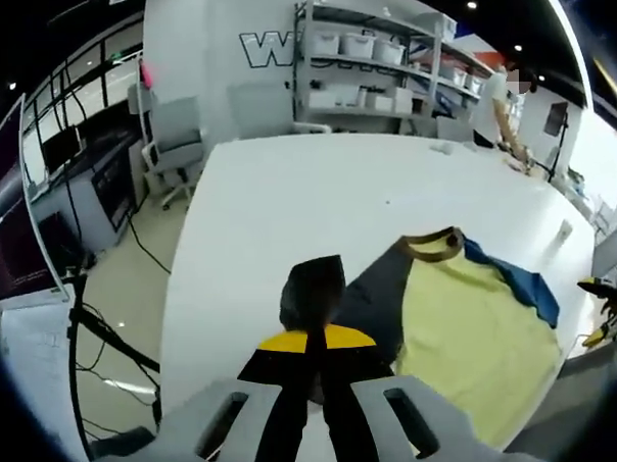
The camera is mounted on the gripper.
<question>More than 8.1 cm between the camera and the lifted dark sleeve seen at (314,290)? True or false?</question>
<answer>True.</answer>
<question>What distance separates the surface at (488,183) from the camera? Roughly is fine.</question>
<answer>67 cm.</answer>
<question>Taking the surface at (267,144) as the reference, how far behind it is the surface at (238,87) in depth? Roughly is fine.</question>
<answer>25 cm.</answer>
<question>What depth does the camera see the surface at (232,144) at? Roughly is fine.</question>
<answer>84 cm.</answer>
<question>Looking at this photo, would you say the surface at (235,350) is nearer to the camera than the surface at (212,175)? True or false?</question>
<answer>True.</answer>
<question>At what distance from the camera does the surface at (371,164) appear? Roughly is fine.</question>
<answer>68 cm.</answer>
